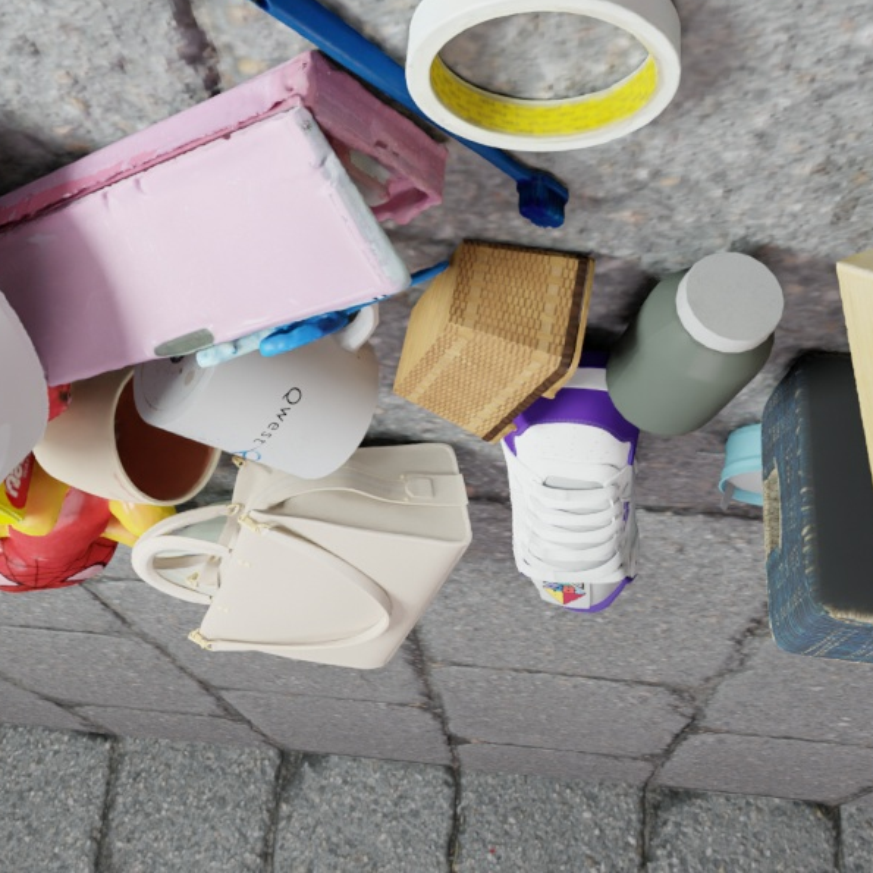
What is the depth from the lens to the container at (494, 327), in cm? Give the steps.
Edges: (532, 246), (486, 441)
Actual span across the view ~ 9.7 cm
Apparent span = sqrt((532 - 486)**2 + (441 - 246)**2) = 200 px
Focal length ~ 1350 px
Distance from the camera = focal length * actual span / apparent span = 1350 * 9.7 / 200 = 65.5 cm
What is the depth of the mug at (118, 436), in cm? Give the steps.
Edges: (73, 383), (194, 497)
Actual span across the view ~ 10.0 cm
Apparent span = sqrt((194 - 73)**2 + (497 - 383)**2) = 166 px
Distance from the camera = focal length * actual span / apparent span = 1350 * 10.0 / 166 = 81.3 cm
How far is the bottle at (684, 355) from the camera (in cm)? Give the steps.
Edges: (768, 268), (621, 415)
Actual span across the view ~ 9.7 cm
Apparent span = sqrt((768 - 621)**2 + (415 - 268)**2) = 208 px
Distance from the camera = focal length * actual span / apparent span = 1350 * 9.7 / 208 = 63.0 cm
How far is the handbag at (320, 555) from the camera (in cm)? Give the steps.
Edges: (132, 567), (470, 525)
Actual span across the view ~ 22.6 cm
Apparent span = sqrt((470 - 132)**2 + (567 - 525)**2) = 341 px
Distance from the camera = focal length * actual span / apparent span = 1350 * 22.6 / 341 = 89.5 cm
